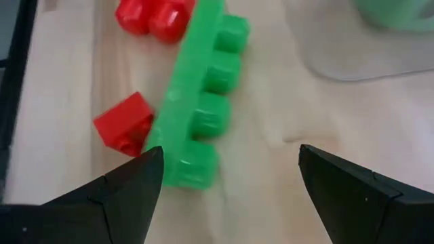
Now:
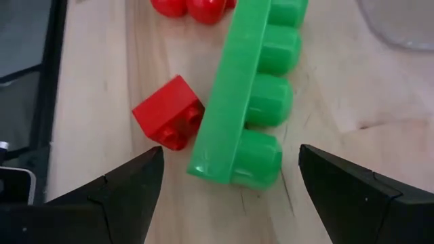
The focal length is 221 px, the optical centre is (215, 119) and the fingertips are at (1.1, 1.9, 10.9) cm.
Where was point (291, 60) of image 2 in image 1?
[232, 82]
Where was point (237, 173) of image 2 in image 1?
[183, 177]
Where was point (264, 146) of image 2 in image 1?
[205, 154]
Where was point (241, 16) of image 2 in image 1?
[191, 42]
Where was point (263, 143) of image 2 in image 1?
[204, 152]
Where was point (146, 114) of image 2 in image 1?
[106, 124]
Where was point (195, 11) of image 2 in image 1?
[156, 31]
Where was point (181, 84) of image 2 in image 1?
[139, 100]
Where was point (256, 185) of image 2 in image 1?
[198, 188]
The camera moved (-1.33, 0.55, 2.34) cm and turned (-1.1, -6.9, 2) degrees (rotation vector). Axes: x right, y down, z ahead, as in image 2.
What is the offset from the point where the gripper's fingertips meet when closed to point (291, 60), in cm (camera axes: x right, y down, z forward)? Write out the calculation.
Same point in image 1: (232, 82)
Lens distortion: small
Corrected for the turn = (232, 82) rotated by (1.1, 6.9, -2) degrees = (258, 76)
Disparity in x = 258 - 291 = -33 px
Pixels from centre = 258 - 215 = 43 px
Depth = (focal length * move right - pixels from centre * move ahead) / disparity = (221 * (-1.33) - 43 * 2.34) / (-33) = (-293.93 - 100.62) / (-33) = -394.55 / (-33) = 12.0 cm
Right of the camera = (x - centre x) * depth / focal length = (291 - 215) * 12.0 / 221 = 4.1 cm
Down from the camera = (y - centre y) * depth / focal length = (60 - 119) * 12.0 / 221 = -3.2 cm
Offset = (right, down, depth) - fingertips = (4.1, -3.2, 12.0) - (1.1, 1.9, 10.9) = (3.0, -5.1, 1.1) cm
Between the fingers? no
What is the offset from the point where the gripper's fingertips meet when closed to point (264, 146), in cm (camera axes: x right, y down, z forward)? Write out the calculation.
Same point in image 1: (205, 154)
Lens distortion: small
Corrected for the turn = (205, 154) rotated by (1.1, 6.9, -2) degrees = (233, 150)
Disparity in x = 233 - 264 = -31 px
Pixels from centre = 233 - 215 = 18 px
Depth = (focal length * move right - pixels from centre * move ahead) / disparity = (221 * (-1.33) - 18 * 2.34) / (-31) = (-293.93 - 42.12) / (-31) = -336.05 / (-31) = 10.8 cm
Right of the camera = (x - centre x) * depth / focal length = (264 - 215) * 10.8 / 221 = 2.4 cm
Down from the camera = (y - centre y) * depth / focal length = (146 - 119) * 10.8 / 221 = 1.3 cm
Offset = (right, down, depth) - fingertips = (2.4, 1.3, 10.8) - (1.1, 1.9, 10.9) = (1.3, -0.6, -0.1) cm
Between the fingers? yes
